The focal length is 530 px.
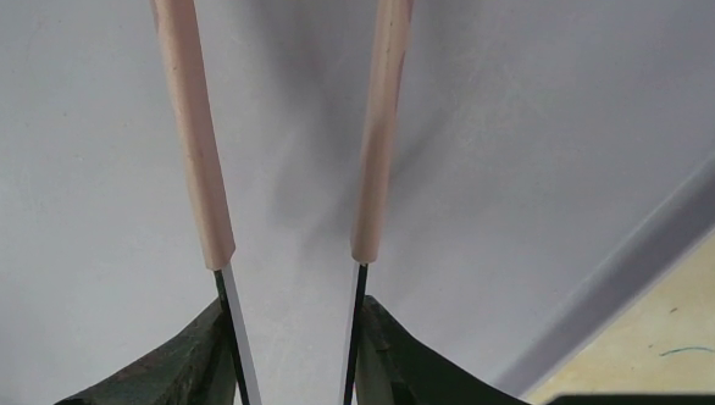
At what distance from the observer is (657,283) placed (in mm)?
175

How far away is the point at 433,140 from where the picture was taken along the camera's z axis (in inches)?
6.10

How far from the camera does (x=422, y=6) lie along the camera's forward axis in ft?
0.44

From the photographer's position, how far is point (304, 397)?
224 millimetres

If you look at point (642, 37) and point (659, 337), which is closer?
point (642, 37)

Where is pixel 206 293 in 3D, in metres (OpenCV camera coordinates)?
(-0.056, 0.034, 0.190)

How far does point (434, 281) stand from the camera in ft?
0.60

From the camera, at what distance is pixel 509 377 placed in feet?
0.69

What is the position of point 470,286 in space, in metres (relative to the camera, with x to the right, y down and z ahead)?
(0.039, 0.029, 0.185)

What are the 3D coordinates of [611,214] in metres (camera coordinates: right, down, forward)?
(0.077, 0.004, 0.167)

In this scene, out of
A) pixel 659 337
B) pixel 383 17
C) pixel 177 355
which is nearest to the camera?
pixel 177 355

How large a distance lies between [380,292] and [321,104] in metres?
0.07

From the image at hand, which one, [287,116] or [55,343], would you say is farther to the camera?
[55,343]

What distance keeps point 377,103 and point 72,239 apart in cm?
11.8

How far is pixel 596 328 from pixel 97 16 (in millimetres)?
186

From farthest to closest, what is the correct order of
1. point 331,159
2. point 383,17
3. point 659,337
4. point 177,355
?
point 659,337, point 331,159, point 383,17, point 177,355

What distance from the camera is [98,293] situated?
0.19 metres

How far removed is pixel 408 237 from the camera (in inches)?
6.87

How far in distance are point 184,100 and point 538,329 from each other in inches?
5.70

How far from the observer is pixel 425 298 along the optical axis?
0.19m

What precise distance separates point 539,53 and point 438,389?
97 millimetres

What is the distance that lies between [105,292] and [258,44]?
0.379ft

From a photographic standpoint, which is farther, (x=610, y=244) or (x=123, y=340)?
(x=123, y=340)
